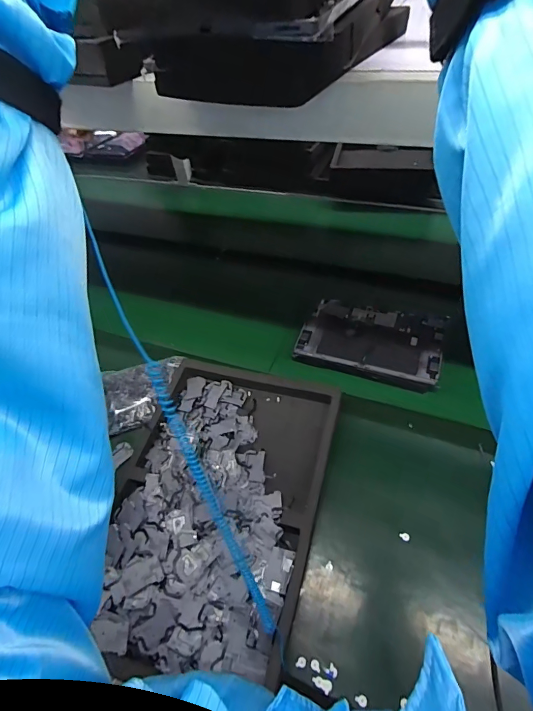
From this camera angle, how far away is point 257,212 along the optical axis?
3.826 feet

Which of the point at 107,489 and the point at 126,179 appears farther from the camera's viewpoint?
the point at 126,179

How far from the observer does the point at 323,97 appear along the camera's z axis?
1.114ft

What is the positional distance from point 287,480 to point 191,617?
0.20m

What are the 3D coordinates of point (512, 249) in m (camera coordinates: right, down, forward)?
(0.092, -0.040, 0.143)

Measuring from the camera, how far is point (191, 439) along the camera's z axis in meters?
0.59

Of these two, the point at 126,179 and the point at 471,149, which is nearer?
the point at 471,149

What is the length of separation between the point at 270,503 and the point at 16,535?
0.40m

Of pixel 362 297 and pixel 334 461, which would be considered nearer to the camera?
pixel 334 461

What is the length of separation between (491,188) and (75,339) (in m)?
0.20

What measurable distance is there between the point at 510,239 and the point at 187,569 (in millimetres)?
493

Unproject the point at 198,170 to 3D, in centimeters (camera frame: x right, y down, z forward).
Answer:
(-21.6, -58.9, 121.4)

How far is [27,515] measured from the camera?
0.18 meters

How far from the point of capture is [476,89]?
0.490ft

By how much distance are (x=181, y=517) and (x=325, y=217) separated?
35.65 inches

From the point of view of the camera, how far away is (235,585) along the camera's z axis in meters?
0.47

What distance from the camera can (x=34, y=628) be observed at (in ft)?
0.65

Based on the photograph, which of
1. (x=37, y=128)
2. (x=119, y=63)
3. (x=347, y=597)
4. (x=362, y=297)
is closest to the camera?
(x=37, y=128)

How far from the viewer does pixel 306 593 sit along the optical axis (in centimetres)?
48.4

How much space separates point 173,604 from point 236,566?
0.08 metres

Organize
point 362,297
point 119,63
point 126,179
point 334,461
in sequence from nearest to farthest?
1. point 119,63
2. point 334,461
3. point 362,297
4. point 126,179

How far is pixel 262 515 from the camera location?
51.7cm

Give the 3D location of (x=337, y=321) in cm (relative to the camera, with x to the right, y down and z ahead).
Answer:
(13.8, -6.6, 74.1)
